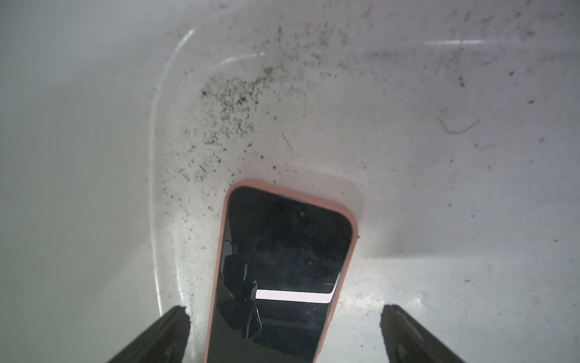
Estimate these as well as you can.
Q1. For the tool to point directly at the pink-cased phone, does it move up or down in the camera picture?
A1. I'd say up.

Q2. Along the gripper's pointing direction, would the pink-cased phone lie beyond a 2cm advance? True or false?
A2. true

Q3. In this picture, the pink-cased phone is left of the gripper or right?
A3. Left, I think.

